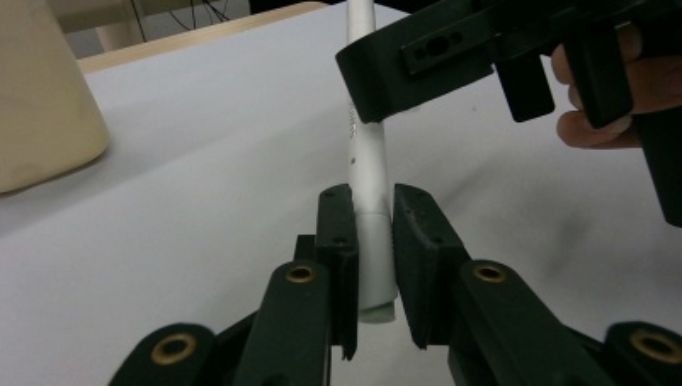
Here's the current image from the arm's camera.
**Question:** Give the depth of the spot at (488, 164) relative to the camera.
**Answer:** about 0.261m

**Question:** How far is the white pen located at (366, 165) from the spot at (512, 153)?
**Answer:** about 0.200m

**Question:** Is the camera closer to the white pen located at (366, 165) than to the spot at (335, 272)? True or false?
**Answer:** false

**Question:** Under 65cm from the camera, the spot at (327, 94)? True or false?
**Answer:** true

